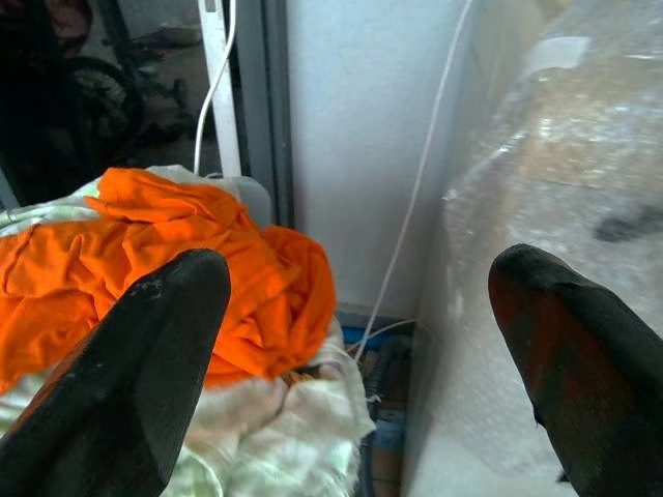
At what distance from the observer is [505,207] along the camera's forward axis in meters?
0.301

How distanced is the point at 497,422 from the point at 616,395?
36.9 cm

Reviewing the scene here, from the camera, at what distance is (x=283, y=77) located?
80.2cm

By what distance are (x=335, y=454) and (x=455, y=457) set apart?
208 mm

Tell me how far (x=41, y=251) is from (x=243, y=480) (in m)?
0.219

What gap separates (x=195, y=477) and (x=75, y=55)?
111.7 cm

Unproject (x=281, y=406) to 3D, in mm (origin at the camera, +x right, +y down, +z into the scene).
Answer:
(-43, 127, 333)

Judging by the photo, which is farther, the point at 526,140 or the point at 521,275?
the point at 526,140

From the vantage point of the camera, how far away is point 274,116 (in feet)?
2.757

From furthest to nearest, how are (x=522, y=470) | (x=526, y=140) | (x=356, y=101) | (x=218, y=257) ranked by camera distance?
(x=356, y=101) → (x=522, y=470) → (x=526, y=140) → (x=218, y=257)

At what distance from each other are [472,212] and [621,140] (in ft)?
0.332

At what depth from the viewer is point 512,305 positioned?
0.302 ft

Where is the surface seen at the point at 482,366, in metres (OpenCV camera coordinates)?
(0.128, 0.104, 0.367)

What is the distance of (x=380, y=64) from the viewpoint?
76.9 cm

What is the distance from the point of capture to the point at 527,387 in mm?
90

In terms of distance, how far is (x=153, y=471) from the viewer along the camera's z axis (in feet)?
0.218

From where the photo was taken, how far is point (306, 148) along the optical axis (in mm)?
887

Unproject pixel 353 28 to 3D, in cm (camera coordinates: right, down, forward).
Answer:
(3.2, -38.7, 74.3)

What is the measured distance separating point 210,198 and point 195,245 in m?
0.062

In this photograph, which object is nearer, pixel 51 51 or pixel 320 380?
pixel 320 380

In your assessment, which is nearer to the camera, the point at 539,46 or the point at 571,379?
the point at 571,379

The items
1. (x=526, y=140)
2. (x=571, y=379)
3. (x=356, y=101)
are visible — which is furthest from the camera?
(x=356, y=101)

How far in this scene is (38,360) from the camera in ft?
0.896
